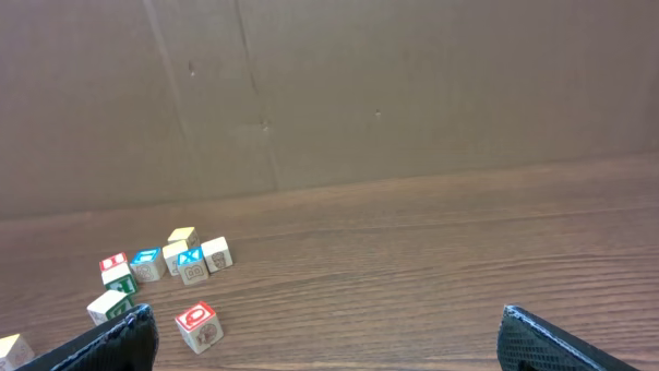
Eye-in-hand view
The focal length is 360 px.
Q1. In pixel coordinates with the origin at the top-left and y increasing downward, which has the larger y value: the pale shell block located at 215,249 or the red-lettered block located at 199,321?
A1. the red-lettered block

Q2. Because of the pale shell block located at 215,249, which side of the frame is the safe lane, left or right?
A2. right

